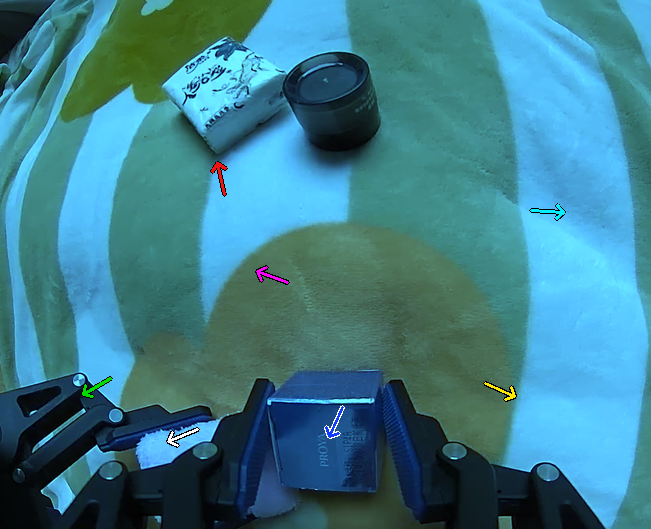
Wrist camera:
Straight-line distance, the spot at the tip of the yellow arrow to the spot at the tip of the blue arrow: 7.5 centimetres.
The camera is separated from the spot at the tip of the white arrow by 10.9 centimetres.
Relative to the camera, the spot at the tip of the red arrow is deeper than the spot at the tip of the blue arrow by 5.5 centimetres.
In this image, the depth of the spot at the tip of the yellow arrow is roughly 10.4 centimetres.
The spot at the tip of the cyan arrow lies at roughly 11.1 centimetres from the camera.
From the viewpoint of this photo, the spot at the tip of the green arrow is 11.6 centimetres away.
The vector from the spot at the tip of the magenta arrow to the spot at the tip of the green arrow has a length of 10.9 centimetres.
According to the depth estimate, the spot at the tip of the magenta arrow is 13.4 centimetres from the camera.
